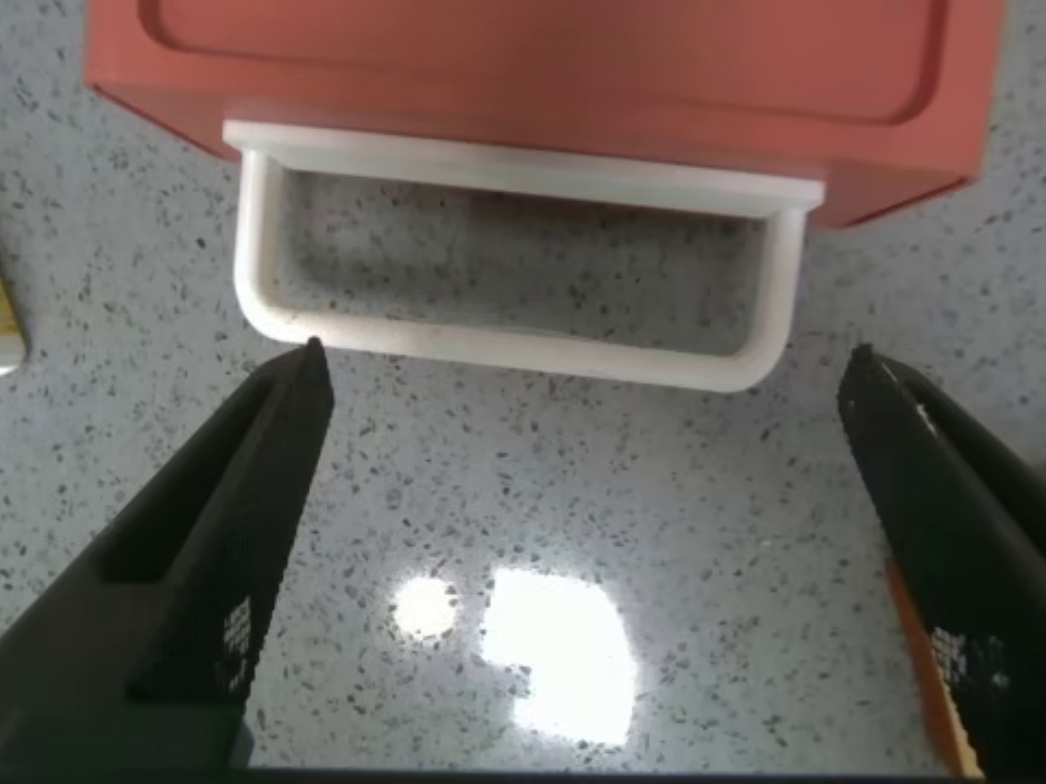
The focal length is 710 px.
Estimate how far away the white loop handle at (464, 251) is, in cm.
18.7
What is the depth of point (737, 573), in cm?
23.6
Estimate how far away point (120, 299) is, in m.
0.235
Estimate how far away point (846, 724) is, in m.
0.239
